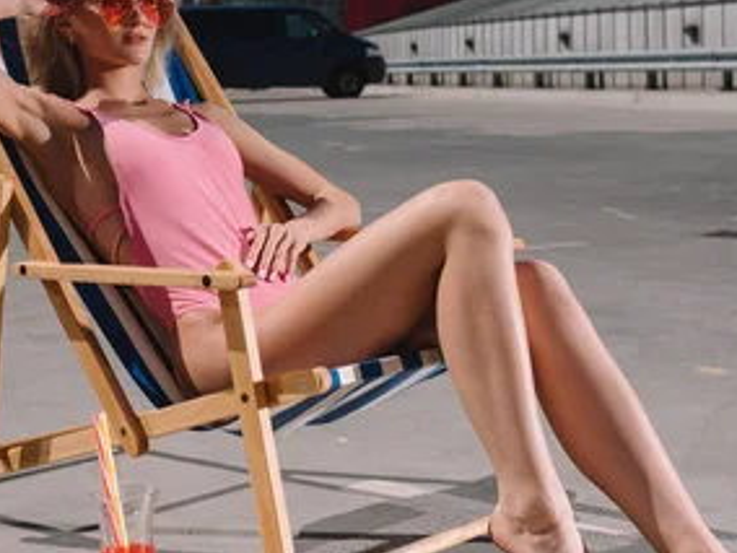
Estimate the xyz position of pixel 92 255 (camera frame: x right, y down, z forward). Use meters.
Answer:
(-0.64, -0.05, 3.88)

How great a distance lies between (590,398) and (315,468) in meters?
1.29

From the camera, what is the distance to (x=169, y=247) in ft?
12.2

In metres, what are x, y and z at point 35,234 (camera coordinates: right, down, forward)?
(-0.76, -0.09, 3.81)

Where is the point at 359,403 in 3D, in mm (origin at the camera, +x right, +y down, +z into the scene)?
(-20, 268, 3555)

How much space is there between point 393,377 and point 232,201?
77cm

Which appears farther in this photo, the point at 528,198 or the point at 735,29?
the point at 735,29

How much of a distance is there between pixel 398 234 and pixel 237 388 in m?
0.45

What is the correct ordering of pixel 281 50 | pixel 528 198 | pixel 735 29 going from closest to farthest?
pixel 528 198, pixel 735 29, pixel 281 50

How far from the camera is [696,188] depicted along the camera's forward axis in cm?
1218

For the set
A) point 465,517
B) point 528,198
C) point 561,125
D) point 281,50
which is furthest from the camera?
point 281,50

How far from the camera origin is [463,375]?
3.27 m

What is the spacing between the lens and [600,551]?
3.66 metres

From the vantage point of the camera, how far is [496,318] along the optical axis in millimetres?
3246

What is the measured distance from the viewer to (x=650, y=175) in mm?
13335

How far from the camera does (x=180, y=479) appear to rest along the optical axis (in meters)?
4.35

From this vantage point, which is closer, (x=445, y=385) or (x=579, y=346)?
(x=579, y=346)

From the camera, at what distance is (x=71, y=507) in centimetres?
409

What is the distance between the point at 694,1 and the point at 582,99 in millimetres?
3224

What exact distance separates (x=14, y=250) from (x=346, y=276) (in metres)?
6.37

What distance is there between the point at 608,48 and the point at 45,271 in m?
30.5

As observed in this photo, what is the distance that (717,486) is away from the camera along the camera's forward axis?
4182 mm

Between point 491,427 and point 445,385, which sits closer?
point 491,427
